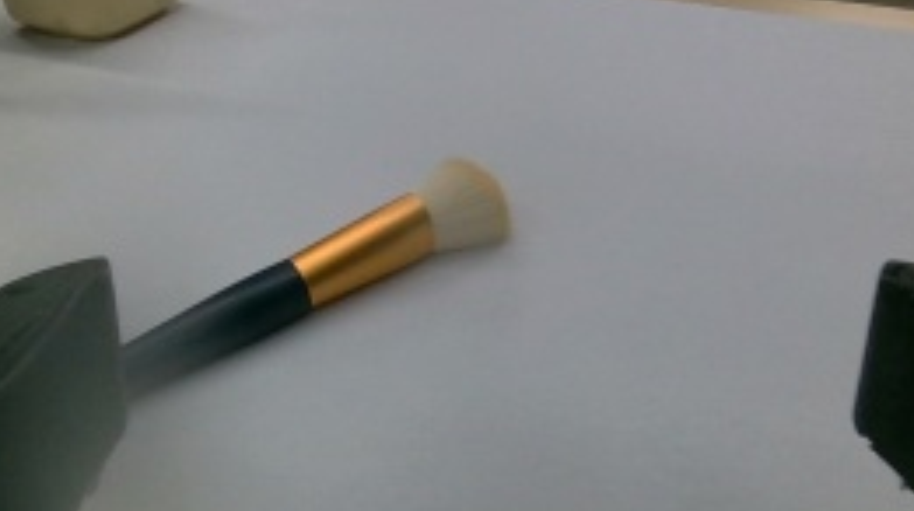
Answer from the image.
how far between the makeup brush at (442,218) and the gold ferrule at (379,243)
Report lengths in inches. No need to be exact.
1 inch.
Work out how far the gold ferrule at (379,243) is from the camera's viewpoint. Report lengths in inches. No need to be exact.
9 inches.
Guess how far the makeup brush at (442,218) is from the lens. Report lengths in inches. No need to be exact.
10 inches.
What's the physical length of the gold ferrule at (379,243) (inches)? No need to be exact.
2 inches.
